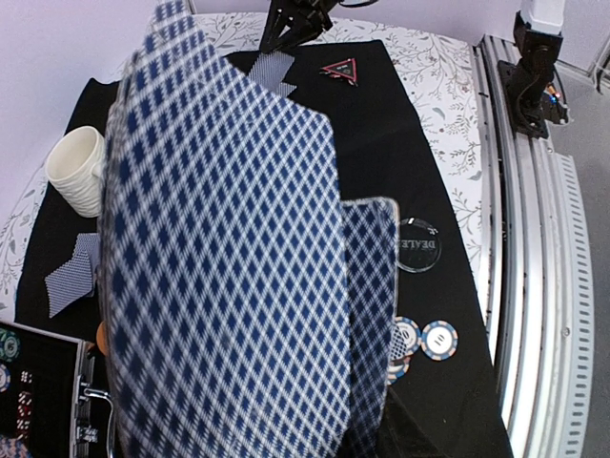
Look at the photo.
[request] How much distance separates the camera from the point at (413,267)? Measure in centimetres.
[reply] Approximately 32.5 centimetres.
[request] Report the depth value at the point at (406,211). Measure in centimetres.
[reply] The point at (406,211) sits about 35.9 centimetres away.
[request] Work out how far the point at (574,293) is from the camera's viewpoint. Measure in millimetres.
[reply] 293 millimetres or so.
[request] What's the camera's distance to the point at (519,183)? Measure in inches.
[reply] 14.6 inches, roughly.
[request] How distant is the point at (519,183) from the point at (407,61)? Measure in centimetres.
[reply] Best guess: 28.6 centimetres.
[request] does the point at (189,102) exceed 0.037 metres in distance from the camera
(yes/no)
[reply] yes
